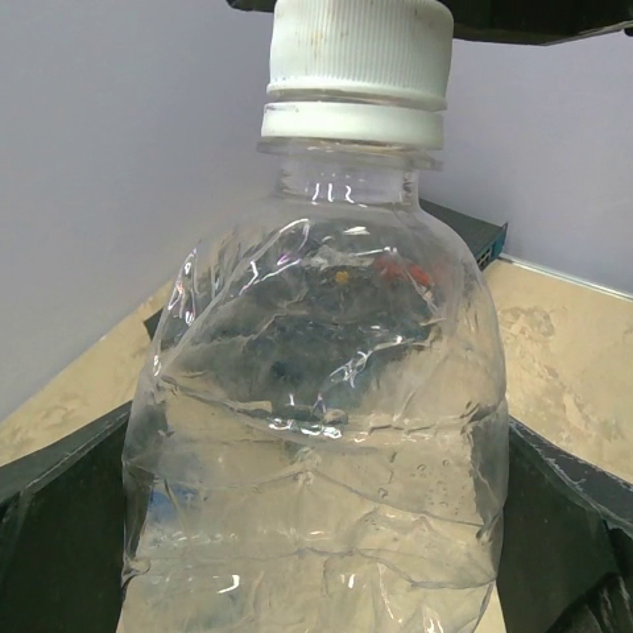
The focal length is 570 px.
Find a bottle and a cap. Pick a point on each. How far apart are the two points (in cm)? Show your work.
Bottle: at (315, 447), depth ≈ 9.3 cm
Cap: at (359, 49), depth ≈ 8.6 cm
Difference across the image ≈ 6.2 cm
Depth difference = 9.3 − 8.6 = 0.7 cm
Distance = √(difference across the image² + depth difference²) = √(6.2² + 0.7²) = 6.2 cm
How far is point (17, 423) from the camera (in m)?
0.701
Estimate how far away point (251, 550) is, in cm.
9.5
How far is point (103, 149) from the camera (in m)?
0.703
